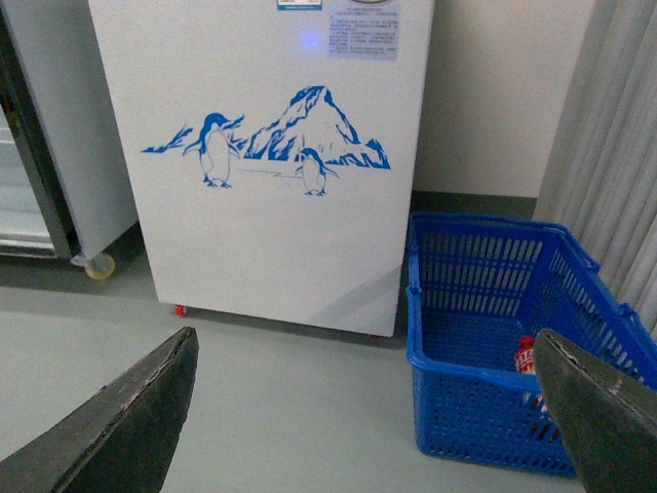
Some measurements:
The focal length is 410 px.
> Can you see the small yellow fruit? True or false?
false
> Can you see the basket? True or false?
true
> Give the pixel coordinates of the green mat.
green mat not found
> Check whether the camera can see a fridge. True or false?
true
